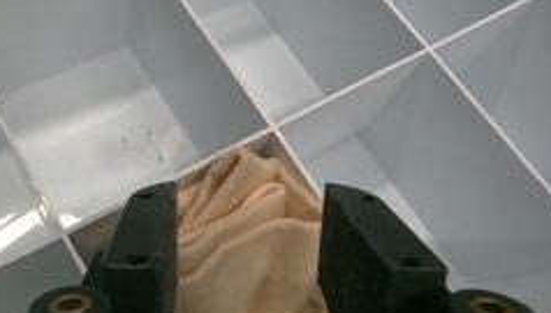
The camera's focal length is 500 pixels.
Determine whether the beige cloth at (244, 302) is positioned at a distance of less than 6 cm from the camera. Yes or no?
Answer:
no
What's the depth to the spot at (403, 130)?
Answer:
19.0 cm
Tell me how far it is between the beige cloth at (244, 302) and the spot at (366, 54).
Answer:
10.1 cm
